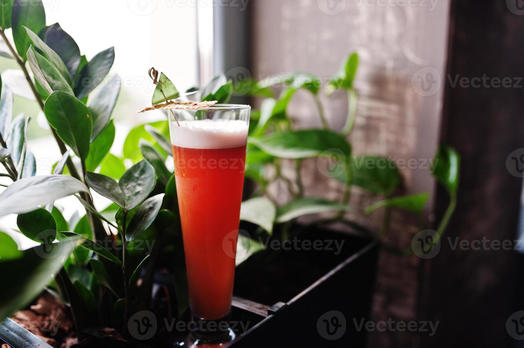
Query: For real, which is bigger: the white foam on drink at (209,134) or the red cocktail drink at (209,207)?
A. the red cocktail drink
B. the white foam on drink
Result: A.
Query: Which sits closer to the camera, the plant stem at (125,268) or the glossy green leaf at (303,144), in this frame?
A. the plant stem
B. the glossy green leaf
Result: A.
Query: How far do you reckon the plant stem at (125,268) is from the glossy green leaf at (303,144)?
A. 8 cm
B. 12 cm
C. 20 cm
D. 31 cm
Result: D.
